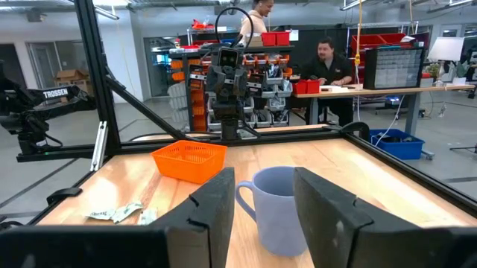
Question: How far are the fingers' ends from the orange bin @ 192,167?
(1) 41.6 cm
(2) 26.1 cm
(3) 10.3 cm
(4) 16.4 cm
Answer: 1

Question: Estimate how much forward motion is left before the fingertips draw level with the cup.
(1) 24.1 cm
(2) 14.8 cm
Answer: 2

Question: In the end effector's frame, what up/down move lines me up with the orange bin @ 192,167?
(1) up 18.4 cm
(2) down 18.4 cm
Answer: 2

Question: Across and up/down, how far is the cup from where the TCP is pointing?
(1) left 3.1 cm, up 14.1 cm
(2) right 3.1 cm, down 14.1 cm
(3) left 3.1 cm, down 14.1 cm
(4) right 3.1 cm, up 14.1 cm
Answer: 2

